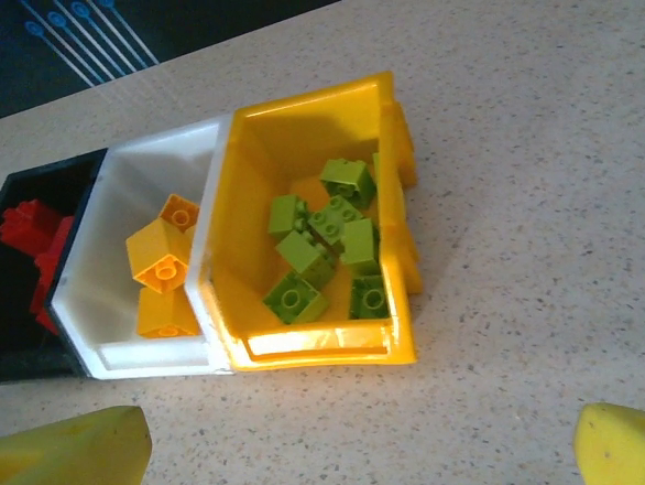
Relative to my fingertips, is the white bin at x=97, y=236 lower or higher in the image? higher
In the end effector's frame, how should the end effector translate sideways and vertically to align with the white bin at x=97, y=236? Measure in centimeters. 19.4 to the left; 4.8 down
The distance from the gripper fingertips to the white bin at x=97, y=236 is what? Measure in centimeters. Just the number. 30.4
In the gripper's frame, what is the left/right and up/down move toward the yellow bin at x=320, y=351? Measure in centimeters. 2.2 to the left; 8.6 down
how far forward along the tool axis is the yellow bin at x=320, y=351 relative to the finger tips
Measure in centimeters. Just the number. 14.1
